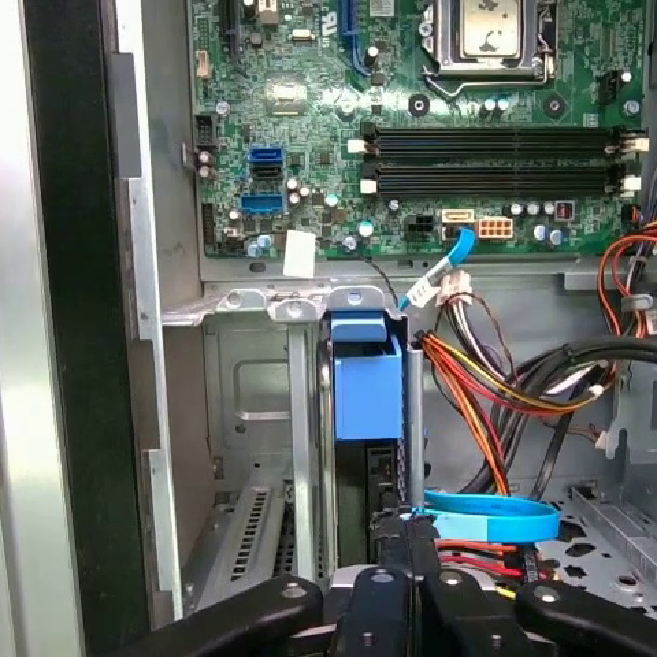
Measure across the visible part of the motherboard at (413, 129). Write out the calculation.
Physical size ≈ 24.3 cm
Edges: (195, 129), (639, 129)
Size in the image = 639 − 195 = 444 px
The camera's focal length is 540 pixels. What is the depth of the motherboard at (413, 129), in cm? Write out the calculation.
Depth = focal length × physical size / size in the image = 540 × 24.3 / 444 = 29.6 cm
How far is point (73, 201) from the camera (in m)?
0.144
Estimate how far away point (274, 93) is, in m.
0.294
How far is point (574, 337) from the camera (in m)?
0.333
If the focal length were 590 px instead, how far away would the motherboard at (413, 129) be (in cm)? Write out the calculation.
Depth = focal length × physical size / size in the image = 590 × 24.3 / 444 = 32.3 cm
